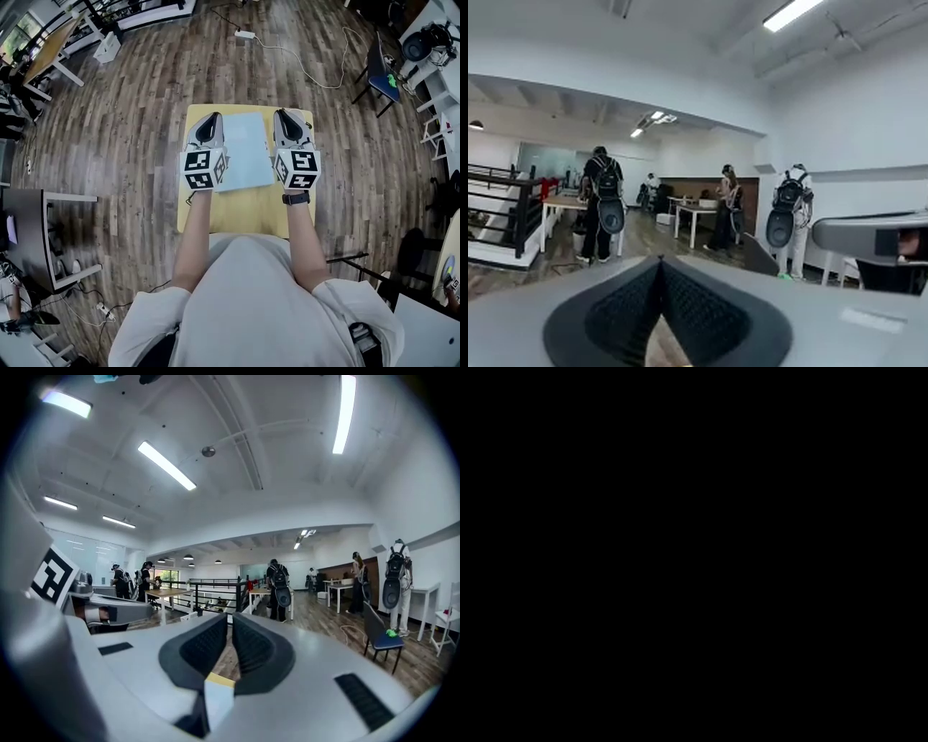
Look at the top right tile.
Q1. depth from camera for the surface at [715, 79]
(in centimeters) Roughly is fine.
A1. Roughly 298 centimeters from the viewpoint.

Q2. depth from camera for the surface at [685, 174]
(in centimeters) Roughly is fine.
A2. Roughly 614 centimeters from the viewpoint.

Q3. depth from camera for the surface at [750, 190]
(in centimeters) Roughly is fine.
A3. Roughly 429 centimeters from the viewpoint.

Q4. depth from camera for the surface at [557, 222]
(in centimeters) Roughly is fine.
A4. Roughly 378 centimeters from the viewpoint.

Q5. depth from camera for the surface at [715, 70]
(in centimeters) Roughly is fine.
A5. Roughly 300 centimeters from the viewpoint.

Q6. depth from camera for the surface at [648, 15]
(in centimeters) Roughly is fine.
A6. Roughly 225 centimeters from the viewpoint.

